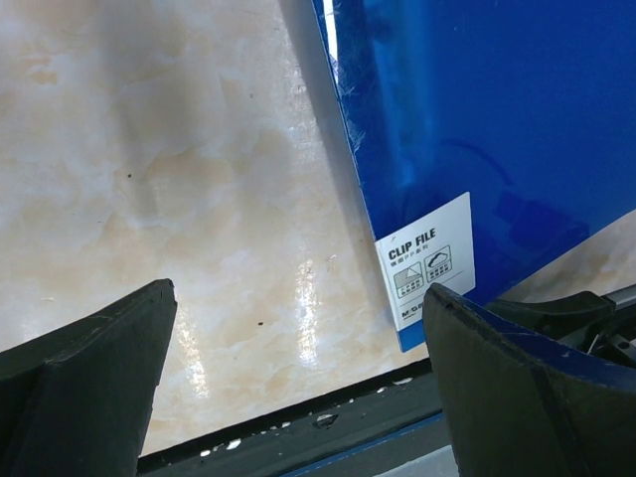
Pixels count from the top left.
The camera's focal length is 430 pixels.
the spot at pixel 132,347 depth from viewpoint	11.1 cm.
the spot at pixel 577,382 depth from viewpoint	6.9 cm.
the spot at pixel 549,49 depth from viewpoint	20.3 cm.
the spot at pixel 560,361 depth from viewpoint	8.2 cm.
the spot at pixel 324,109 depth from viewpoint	17.4 cm.
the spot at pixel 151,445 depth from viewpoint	24.7 cm.
